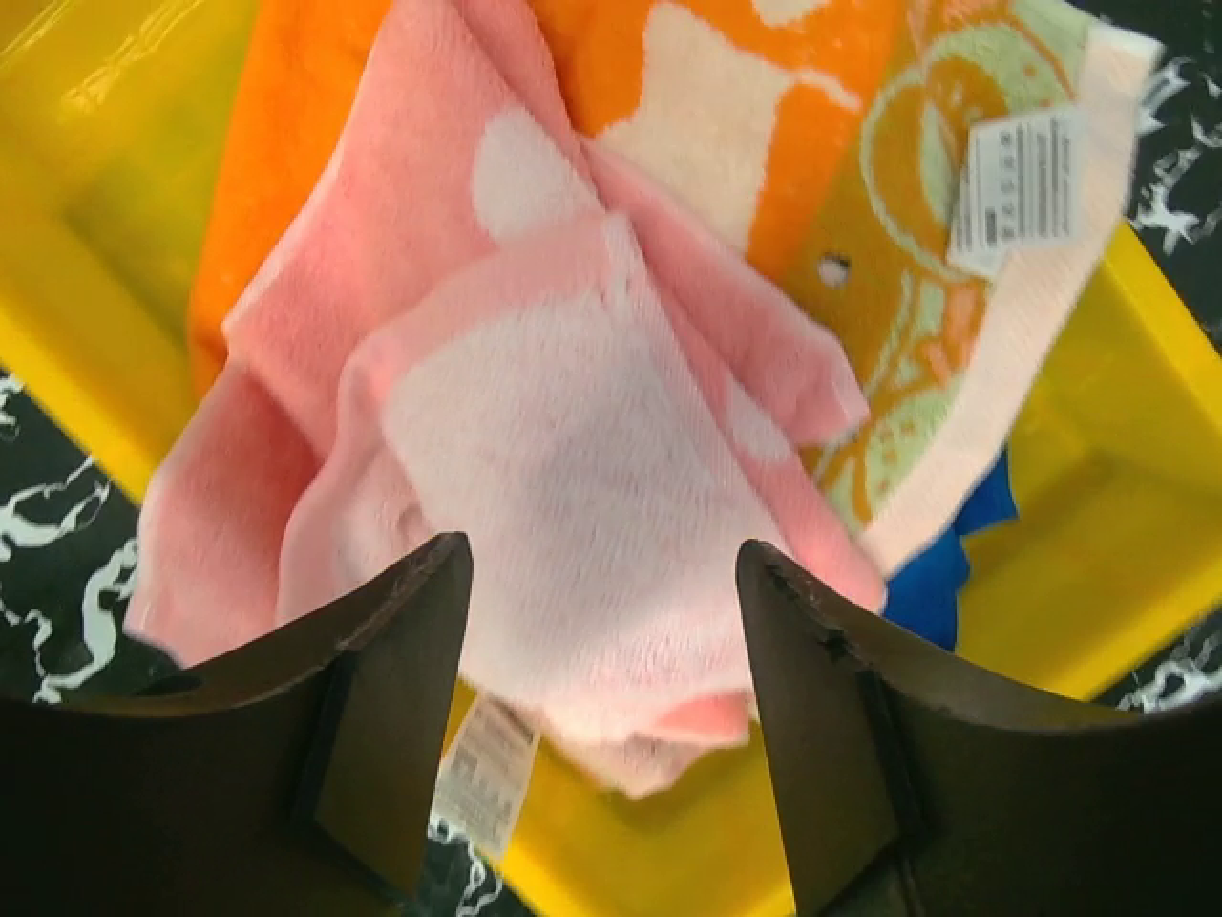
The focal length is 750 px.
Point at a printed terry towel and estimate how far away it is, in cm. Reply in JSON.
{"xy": [804, 123], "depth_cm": 17.6}
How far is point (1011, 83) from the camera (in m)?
0.176
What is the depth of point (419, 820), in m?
0.115
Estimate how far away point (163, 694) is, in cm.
7.0
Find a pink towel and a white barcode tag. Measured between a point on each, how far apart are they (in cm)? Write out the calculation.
Pink towel: pixel (520, 363), depth ≈ 18.4 cm
White barcode tag: pixel (1020, 182), depth ≈ 17.7 cm
Difference in the image plane ≈ 12.8 cm
Depth difference = 18.4 − 17.7 = 0.7 cm
Straight-line distance = √(difference in the image plane² + depth difference²) = √(12.8² + 0.7²) = 12.8 cm
